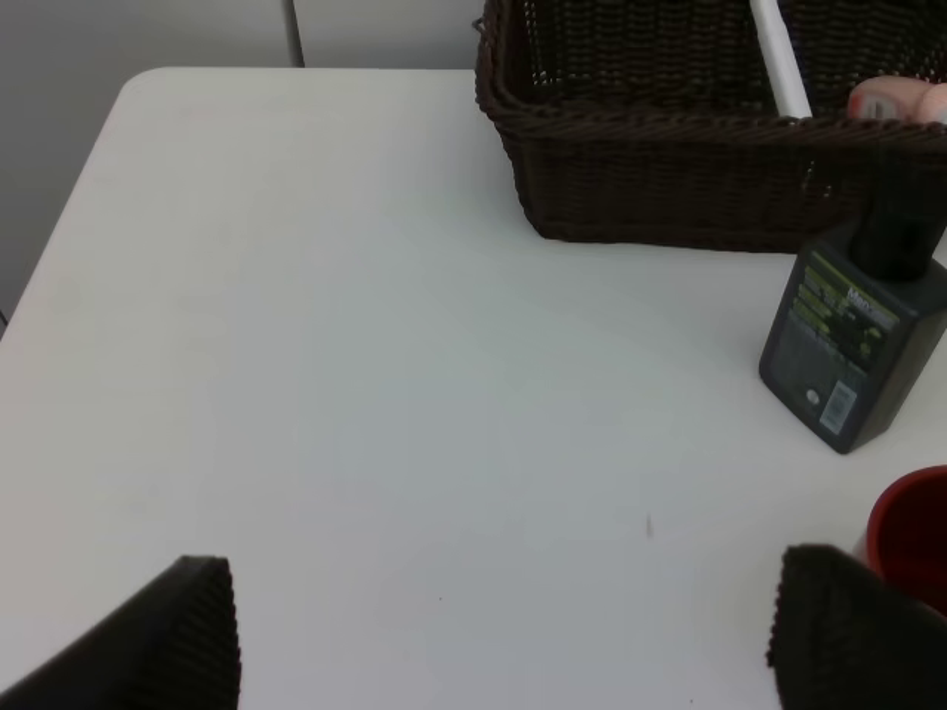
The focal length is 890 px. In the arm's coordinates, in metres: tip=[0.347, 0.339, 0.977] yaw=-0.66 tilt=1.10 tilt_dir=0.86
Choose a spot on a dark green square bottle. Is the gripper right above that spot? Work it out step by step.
Dark green square bottle: at (851, 333)
Where the gripper would land: below the picture
Error right in the picture ≈ 0.182 m
Error up in the picture ≈ 0.212 m
Picture right, in the arm's axes = (cos(yaw), sin(yaw)) = (cos(-0.66), sin(-0.66)) = (0.790, -0.613)
Picture up, in the arm's axes = (-sin(yaw), cos(yaw)) = (0.613, 0.790)
Move = error right × picture right + error up × picture up = 0.182 × (0.790, -0.613) + 0.212 × (0.613, 0.790) = (0.274, 0.056) m
Target = tip + move = (0.347, 0.339) + (0.274, 0.056) = (0.621, 0.395) m
Distance to move = √(0.274² + 0.056²) = 0.280 m
Lined up (within 0.02 m)? 0.280 ≥ 0.02, so no
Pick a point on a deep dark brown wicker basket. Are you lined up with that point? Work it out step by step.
Deep dark brown wicker basket: at (666, 178)
Where the gripper would land: below the picture
Error right in the picture ≈ 0.122 m
Error up in the picture ≈ 0.340 m
Picture right, in the arm's axes = (cos(yaw), sin(yaw)) = (cos(-0.66), sin(-0.66)) = (0.790, -0.613)
Picture up, in the arm's axes = (-sin(yaw), cos(yaw)) = (0.613, 0.790)
Move = error right × picture right + error up × picture up = 0.122 × (0.790, -0.613) + 0.340 × (0.613, 0.790) = (0.305, 0.194) m
Target = tip + move = (0.347, 0.339) + (0.305, 0.194) = (0.652, 0.533) m
Distance to move = √(0.305² + 0.194²) = 0.361 m
Lined up (within 0.02 m)? 0.361 ≥ 0.02, so no
